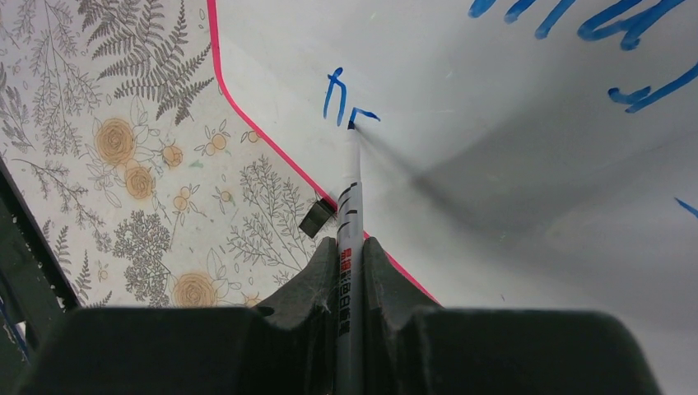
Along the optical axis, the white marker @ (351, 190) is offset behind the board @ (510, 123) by 2.9 centimeters.
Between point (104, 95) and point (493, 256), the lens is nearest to point (493, 256).
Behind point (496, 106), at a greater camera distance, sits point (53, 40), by 19.3 centimeters.
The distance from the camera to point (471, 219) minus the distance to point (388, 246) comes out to -6.6 centimeters.
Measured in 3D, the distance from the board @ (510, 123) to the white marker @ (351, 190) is 6.2 centimeters.
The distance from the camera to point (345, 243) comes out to 12.9 centimeters.
